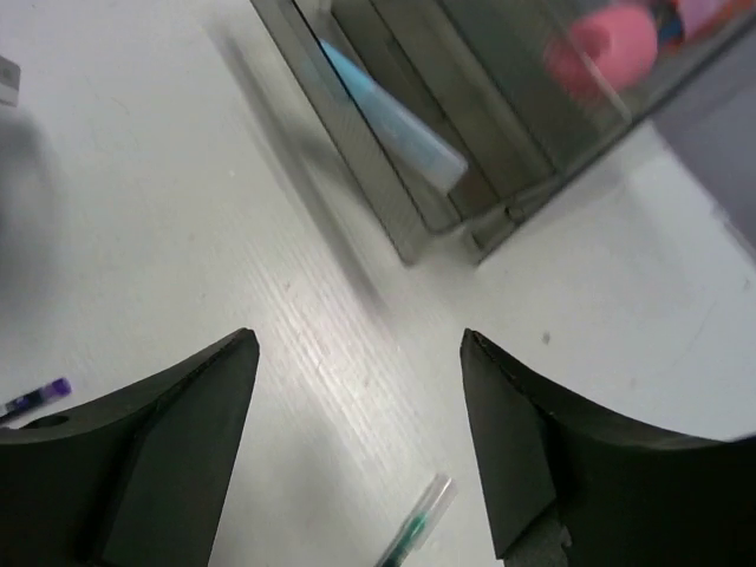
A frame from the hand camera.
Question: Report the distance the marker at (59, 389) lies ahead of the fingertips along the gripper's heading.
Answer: 0.035 metres.

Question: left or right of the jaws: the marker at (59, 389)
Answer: Left.

